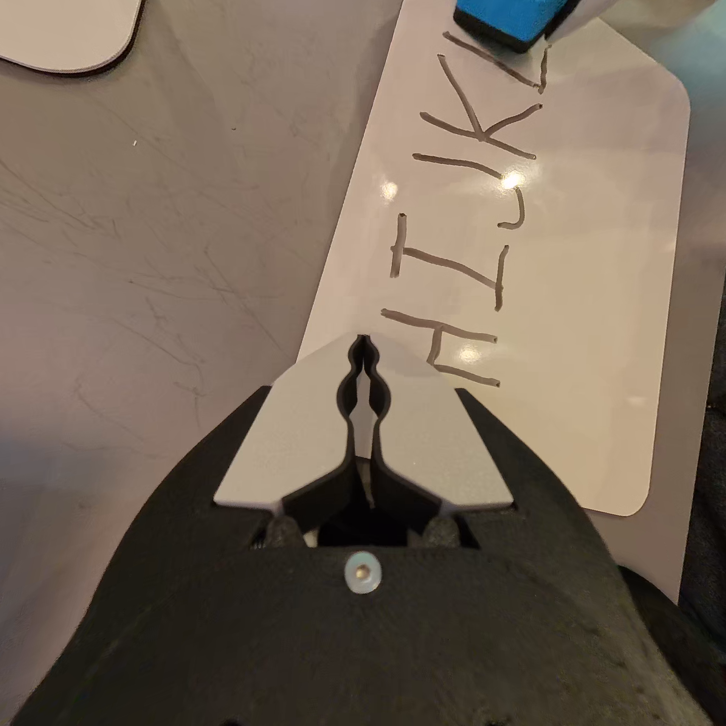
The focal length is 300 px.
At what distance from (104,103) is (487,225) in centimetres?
18.6

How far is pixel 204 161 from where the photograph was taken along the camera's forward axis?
0.441 ft

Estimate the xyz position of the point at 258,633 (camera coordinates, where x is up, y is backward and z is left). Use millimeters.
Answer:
(-38, -43, 15)

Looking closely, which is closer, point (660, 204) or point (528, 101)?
point (528, 101)

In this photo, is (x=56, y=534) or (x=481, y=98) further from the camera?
(x=481, y=98)

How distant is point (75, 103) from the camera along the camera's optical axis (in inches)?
4.81

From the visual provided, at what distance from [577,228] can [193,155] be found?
0.715ft

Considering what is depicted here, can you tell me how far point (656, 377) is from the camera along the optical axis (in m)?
0.202

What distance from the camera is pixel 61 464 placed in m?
0.112

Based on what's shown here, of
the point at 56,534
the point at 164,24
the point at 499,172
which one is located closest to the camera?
the point at 56,534

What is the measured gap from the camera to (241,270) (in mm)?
135

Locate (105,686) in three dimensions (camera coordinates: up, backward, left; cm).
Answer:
(-4.1, -3.8, 3.2)

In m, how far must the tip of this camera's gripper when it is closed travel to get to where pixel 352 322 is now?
0.012

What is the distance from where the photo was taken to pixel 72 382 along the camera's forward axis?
0.115m

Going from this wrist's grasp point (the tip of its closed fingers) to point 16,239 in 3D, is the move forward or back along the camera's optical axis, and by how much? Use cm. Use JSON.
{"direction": "back", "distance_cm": 2.9}

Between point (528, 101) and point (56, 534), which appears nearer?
point (56, 534)

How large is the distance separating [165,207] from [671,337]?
309mm

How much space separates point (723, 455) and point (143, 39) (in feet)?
1.315

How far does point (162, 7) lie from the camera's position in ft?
0.440

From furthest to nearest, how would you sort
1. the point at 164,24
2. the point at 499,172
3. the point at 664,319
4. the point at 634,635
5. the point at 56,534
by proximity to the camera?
the point at 664,319
the point at 499,172
the point at 164,24
the point at 56,534
the point at 634,635

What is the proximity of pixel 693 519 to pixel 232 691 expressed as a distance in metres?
0.314

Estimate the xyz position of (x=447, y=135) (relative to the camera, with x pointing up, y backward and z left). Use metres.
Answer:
(0.127, -0.170, -0.047)

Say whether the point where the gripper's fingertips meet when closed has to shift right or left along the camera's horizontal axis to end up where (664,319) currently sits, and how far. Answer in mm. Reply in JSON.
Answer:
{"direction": "right", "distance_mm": 205}

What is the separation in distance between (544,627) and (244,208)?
0.537 feet

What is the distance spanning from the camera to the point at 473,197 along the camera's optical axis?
172mm

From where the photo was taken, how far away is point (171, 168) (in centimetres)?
13.1

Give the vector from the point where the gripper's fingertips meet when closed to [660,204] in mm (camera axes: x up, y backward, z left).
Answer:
(102, -73, -210)
